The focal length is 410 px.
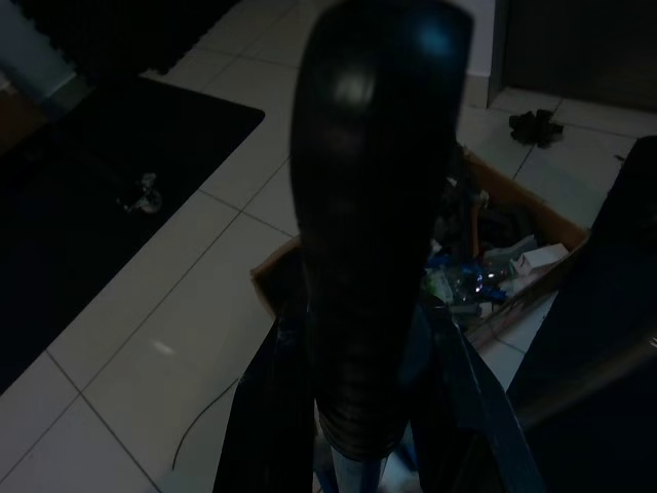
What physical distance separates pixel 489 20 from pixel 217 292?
0.812 m

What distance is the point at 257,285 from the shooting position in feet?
2.147

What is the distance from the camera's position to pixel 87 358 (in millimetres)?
888

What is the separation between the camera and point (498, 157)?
90.1cm

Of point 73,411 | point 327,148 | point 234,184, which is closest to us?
point 327,148

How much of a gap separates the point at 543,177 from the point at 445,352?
0.894m

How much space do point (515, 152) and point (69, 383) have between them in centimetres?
109.9

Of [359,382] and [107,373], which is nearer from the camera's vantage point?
[359,382]

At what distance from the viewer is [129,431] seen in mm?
778

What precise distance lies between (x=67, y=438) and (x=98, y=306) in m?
0.290

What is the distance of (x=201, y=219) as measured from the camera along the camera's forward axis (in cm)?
103.2

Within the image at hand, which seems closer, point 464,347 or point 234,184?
point 464,347

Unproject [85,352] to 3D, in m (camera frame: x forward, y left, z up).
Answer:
(0.897, 0.553, -0.230)

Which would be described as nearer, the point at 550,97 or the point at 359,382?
the point at 359,382

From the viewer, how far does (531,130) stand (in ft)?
2.862

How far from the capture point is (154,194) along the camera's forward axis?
3.506 ft

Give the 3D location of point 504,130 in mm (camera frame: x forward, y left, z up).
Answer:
(937, -399, 276)

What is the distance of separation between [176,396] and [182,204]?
51.0 centimetres

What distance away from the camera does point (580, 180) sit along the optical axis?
2.683ft

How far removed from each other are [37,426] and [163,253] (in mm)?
443

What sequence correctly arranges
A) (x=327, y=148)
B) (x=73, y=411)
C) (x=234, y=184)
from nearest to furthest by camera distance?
1. (x=327, y=148)
2. (x=73, y=411)
3. (x=234, y=184)

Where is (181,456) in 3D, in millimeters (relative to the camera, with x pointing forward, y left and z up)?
(729, 275, -374)

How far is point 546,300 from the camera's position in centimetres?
69.6
